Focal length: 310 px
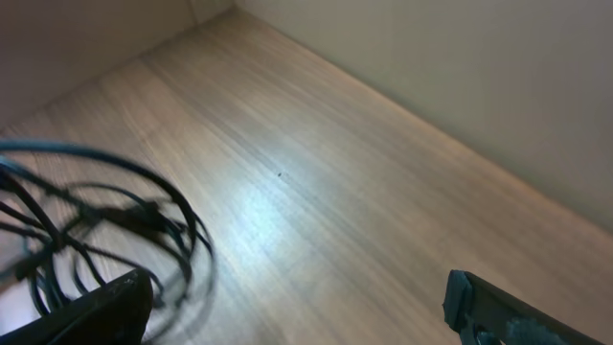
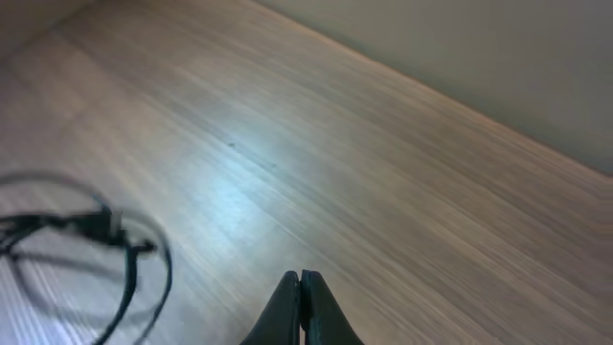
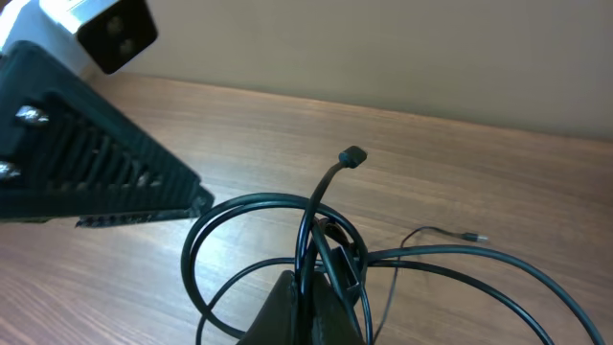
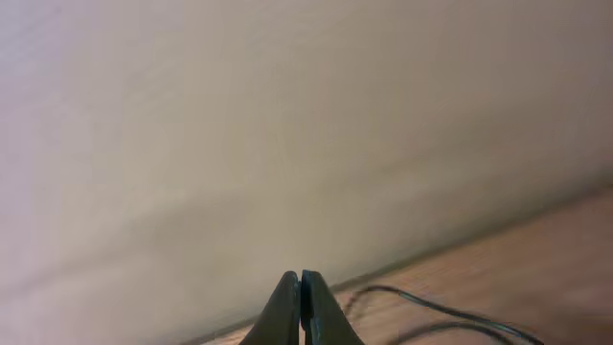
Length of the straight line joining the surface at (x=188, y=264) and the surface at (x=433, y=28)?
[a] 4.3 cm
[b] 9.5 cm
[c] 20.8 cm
[c] 20.8 cm

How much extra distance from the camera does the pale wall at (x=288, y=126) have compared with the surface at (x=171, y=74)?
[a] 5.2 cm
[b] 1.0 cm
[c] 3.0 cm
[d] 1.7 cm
[c] 3.0 cm

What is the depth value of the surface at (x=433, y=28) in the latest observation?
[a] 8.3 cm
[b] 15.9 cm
[b] 15.9 cm

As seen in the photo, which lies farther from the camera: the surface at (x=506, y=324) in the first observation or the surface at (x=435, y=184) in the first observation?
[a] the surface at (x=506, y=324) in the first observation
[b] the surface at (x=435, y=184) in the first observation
[b] the surface at (x=435, y=184) in the first observation

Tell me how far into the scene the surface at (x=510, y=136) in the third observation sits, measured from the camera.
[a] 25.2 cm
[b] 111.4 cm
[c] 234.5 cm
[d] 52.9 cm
[d] 52.9 cm

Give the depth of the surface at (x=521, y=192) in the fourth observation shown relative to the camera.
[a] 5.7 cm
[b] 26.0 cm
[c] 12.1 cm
[b] 26.0 cm

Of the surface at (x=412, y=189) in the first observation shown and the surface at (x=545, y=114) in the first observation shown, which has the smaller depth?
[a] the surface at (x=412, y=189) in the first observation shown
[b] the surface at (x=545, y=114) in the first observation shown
[b] the surface at (x=545, y=114) in the first observation shown

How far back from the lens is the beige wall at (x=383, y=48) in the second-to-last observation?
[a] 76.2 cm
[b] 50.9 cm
[b] 50.9 cm

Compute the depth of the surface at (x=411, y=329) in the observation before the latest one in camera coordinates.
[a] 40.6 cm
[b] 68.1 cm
[a] 40.6 cm

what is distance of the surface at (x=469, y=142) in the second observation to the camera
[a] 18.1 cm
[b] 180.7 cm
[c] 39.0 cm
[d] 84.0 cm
[c] 39.0 cm

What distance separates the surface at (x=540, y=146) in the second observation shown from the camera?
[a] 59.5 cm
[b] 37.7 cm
[b] 37.7 cm

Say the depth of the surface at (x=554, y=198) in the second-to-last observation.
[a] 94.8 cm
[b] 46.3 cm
[b] 46.3 cm

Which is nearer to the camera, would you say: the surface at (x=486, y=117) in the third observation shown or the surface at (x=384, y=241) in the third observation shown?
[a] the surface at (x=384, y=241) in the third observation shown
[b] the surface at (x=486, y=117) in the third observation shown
[a] the surface at (x=384, y=241) in the third observation shown

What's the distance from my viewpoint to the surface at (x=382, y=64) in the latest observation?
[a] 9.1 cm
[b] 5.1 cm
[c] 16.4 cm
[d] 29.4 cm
[c] 16.4 cm

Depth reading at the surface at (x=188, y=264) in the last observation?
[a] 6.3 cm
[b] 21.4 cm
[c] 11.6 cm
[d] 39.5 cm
[b] 21.4 cm

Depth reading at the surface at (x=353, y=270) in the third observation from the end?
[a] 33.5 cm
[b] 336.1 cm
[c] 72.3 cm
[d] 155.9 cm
[a] 33.5 cm

